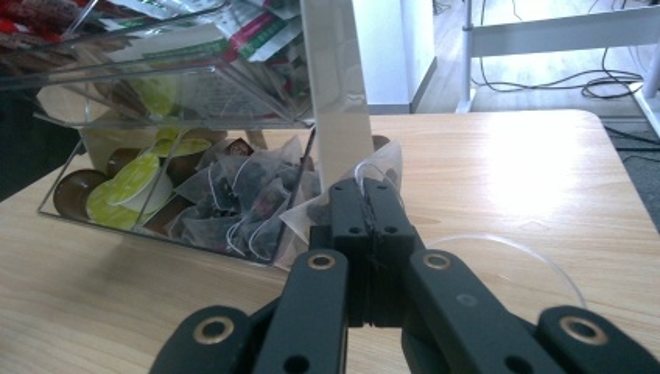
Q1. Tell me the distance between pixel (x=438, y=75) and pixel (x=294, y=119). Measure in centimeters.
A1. Approximately 225.0 cm.

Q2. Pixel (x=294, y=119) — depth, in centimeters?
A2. The camera is 21.3 cm from pixel (x=294, y=119).

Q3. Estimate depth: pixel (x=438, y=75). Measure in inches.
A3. Pixel (x=438, y=75) sits about 87.6 in away.

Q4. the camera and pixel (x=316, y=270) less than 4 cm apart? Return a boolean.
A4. false

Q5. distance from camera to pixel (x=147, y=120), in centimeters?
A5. Its depth is about 28.2 cm.

